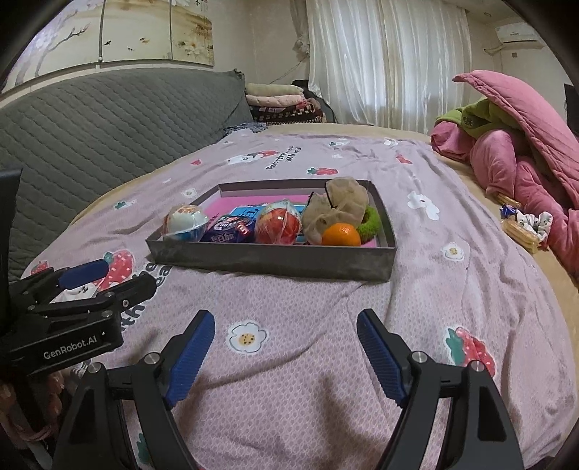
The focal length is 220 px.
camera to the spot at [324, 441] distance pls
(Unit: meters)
0.099 meters.
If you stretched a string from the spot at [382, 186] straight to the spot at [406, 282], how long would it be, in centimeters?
29.0 centimeters.
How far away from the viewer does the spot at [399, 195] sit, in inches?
14.9 inches.
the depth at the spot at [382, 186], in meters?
0.418 meters.
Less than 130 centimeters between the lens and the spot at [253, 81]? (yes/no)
No.
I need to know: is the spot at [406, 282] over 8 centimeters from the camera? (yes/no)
Yes.
